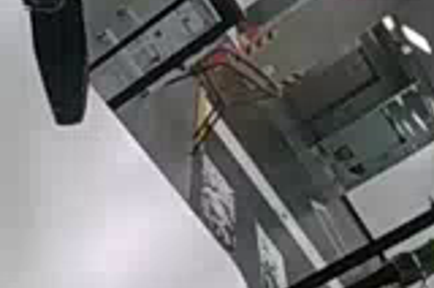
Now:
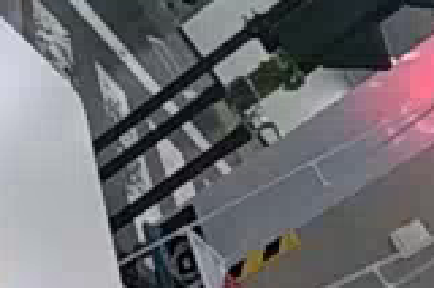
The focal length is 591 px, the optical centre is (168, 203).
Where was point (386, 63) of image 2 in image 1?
out of view
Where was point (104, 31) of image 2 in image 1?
[269, 193]
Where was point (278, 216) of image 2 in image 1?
out of view
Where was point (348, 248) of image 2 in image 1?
out of view
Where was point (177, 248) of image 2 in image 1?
out of view
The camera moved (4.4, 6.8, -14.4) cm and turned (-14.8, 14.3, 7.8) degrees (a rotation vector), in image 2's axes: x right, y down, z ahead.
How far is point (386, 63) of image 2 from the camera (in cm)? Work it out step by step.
In image 1: out of view, so can't triangulate
Depth by eye ~ 221.2 cm
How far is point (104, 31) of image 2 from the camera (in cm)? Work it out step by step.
In image 1: (269, 193)
Lens distortion: small
With the camera's turn undone = (269, 193) rotated by (14.8, -14.3, -7.8) degrees = (108, 33)
Disparity in x = 108 - 104 = 4 px, too small to triangulate
Depth by eye ~ 580.0 cm
